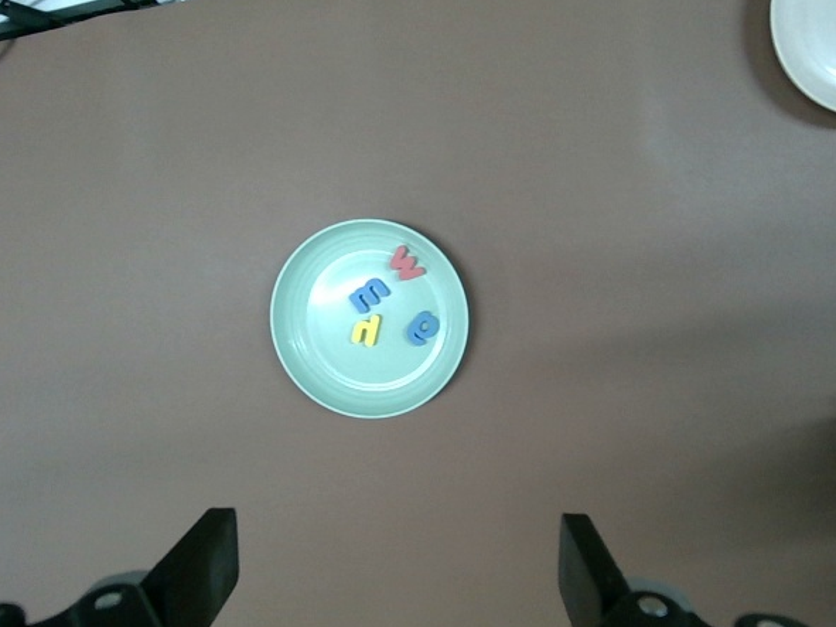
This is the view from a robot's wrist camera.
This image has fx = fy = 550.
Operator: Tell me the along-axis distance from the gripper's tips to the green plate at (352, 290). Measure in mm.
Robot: 411 mm
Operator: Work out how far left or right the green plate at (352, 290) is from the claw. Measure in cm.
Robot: Left: 7.5 cm
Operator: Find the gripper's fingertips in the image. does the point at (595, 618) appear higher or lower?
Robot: Lower
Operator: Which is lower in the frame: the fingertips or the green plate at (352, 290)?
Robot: The fingertips
